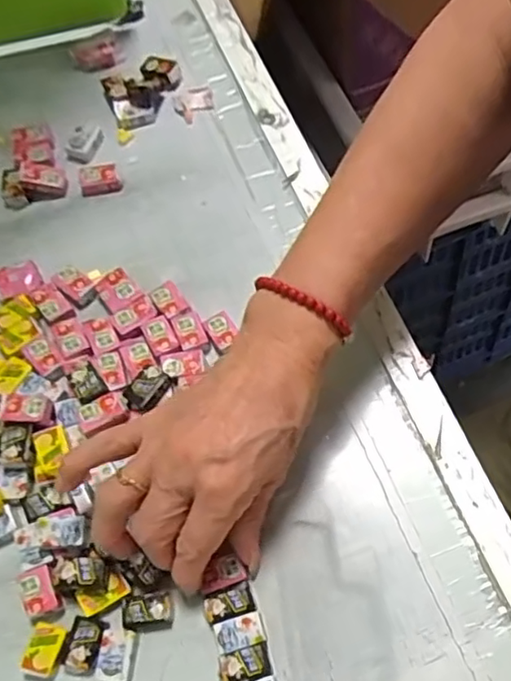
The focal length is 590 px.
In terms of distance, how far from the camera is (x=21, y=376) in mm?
400

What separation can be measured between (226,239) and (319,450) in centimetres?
16.9

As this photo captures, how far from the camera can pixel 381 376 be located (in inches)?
14.36

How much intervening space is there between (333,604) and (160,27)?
1.597ft

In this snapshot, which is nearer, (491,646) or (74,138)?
(491,646)

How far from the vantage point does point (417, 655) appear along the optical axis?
277 millimetres

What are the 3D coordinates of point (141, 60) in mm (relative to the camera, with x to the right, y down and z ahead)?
(-76, -201, 543)

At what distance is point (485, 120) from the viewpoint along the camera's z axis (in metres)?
0.309

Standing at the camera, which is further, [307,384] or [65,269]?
[65,269]

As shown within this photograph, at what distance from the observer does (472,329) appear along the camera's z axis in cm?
99.0

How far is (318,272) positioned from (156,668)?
22.1 centimetres

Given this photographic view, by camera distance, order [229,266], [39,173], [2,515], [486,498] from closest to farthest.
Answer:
1. [486,498]
2. [2,515]
3. [229,266]
4. [39,173]

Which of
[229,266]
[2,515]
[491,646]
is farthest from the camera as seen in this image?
[229,266]

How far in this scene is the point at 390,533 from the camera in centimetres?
31.5

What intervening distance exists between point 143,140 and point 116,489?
0.976 ft

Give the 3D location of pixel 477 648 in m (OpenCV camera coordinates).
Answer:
(0.116, 0.163, 0.273)

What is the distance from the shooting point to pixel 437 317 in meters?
0.888

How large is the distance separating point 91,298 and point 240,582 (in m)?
0.213

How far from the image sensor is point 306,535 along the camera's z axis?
32.2cm

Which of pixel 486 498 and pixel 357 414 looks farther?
pixel 357 414

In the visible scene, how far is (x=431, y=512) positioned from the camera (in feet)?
1.035

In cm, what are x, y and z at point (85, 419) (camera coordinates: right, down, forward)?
(-9.4, 5.1, 36.8)

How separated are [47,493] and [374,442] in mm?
188
